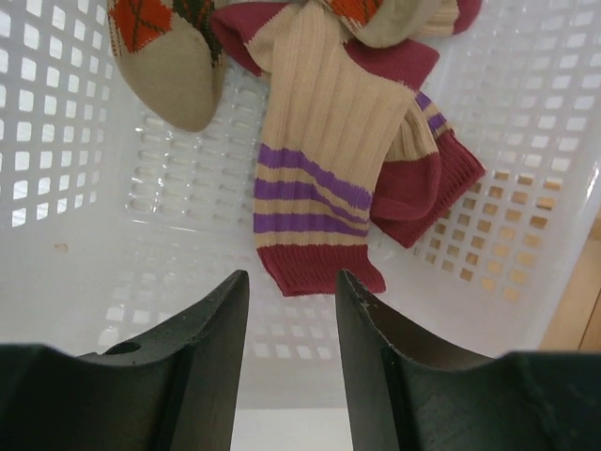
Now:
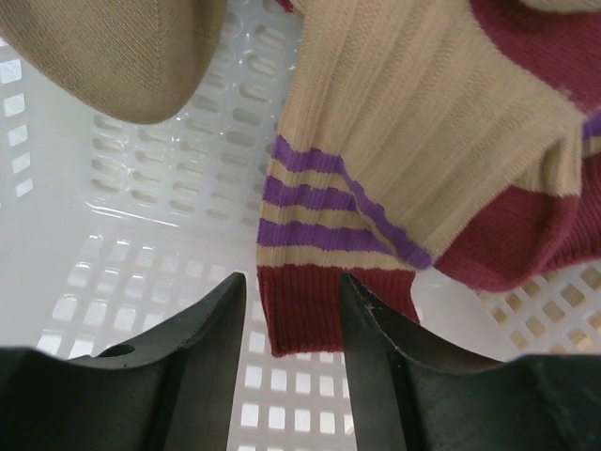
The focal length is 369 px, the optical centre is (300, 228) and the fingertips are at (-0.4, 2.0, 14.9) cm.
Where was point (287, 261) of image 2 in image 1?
[277, 241]
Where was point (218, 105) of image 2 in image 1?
[219, 135]
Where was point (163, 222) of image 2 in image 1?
[183, 228]
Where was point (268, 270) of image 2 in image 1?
[265, 248]
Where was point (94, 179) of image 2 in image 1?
[132, 201]
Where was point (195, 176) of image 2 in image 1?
[205, 188]
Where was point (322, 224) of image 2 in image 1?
[296, 212]
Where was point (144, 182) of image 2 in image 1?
[168, 198]
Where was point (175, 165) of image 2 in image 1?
[191, 181]
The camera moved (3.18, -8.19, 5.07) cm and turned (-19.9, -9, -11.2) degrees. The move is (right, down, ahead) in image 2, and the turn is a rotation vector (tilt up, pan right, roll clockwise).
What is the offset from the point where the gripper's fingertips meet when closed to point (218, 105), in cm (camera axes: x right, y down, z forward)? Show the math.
In image 1: (219, 135)
Lens distortion: small
Corrected for the turn = (219, 135) rotated by (19.9, 9, 11.2) degrees = (306, -28)
Parallax in y = -28 - 105 = -133 px
Pixels from centre = -28 - 228 = -256 px
Depth = (focal length × move down - pixels from centre × move ahead) / parallax = (369 × (-8.19) - (-256) × 5.07) / (-133) = (-3022.11 - (-1297.92)) / (-133) = -1724.19 / (-133) = 13.0 cm
Right of the camera = (x - centre x) × depth / focal length = (218 - 300) × 13.0 / 369 = -2.9 cm
Down from the camera = (y - centre y) × depth / focal length = (105 - 228) × 13.0 / 369 = -4.3 cm
From the fingertips = (right, down, depth) - fingertips = (-2.9, -4.3, 13.0) - (-0.4, 2.0, 14.9) = (-2.5, -6.3, -1.9) cm
Between the fingers? no
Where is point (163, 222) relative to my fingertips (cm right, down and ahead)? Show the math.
In image 1: (183, 228)
Lens distortion: small
Corrected for the turn = (183, 228) rotated by (19.9, 9, 11.2) degrees = (254, 79)
Parallax in y = 79 - 222 = -143 px
Pixels from centre = 79 - 228 = -149 px
Depth = (focal length × move down - pixels from centre × move ahead) / parallax = (369 × (-8.19) - (-149) × 5.07) / (-143) = (-3022.11 - (-755.43)) / (-143) = -2266.68 / (-143) = 15.9 cm
Right of the camera = (x - centre x) × depth / focal length = (163 - 300) × 15.9 / 369 = -5.9 cm
Down from the camera = (y - centre y) × depth / focal length = (222 - 228) × 15.9 / 369 = -0.3 cm
From the fingertips = (right, down, depth) - fingertips = (-5.9, -0.3, 15.9) - (-0.4, 2.0, 14.9) = (-5.5, -2.3, 1.0) cm
Between the fingers? no
